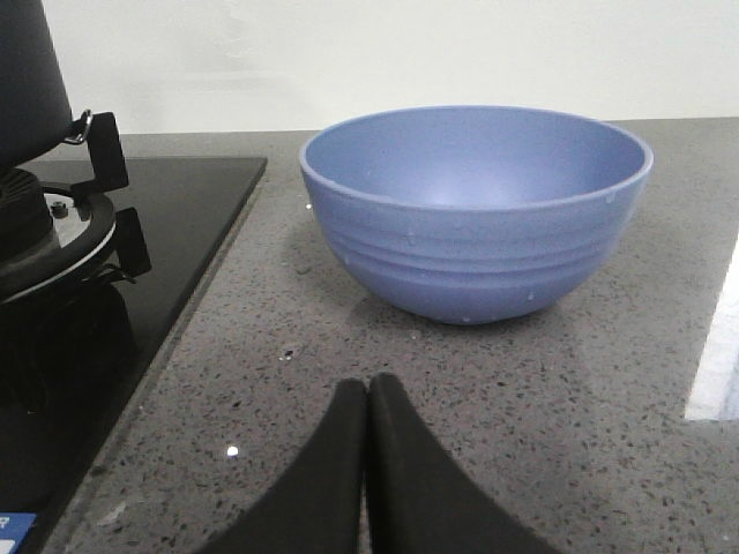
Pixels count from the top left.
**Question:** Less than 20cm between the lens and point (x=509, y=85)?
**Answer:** no

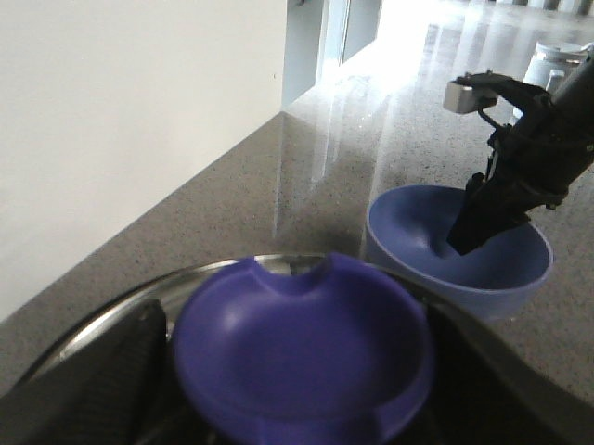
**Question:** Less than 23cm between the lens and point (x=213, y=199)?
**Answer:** no

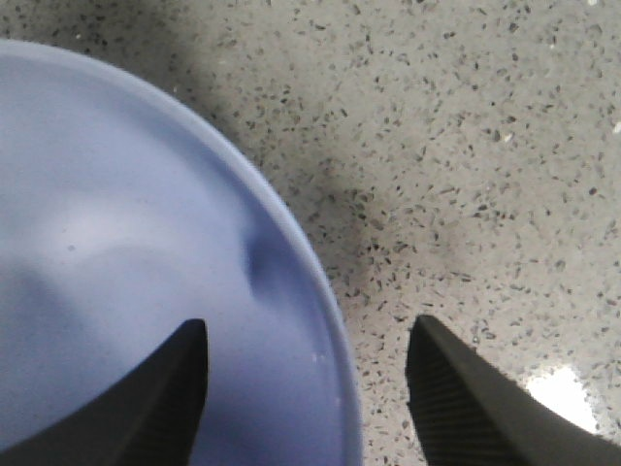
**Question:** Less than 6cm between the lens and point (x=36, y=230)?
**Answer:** no

